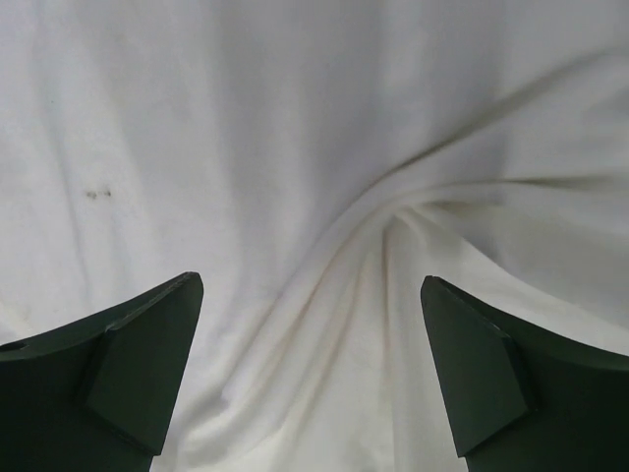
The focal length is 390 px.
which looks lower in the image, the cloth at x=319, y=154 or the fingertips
The fingertips.
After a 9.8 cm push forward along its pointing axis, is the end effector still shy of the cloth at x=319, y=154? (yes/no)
No.
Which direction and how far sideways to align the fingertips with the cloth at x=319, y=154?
Right 0.4 cm.
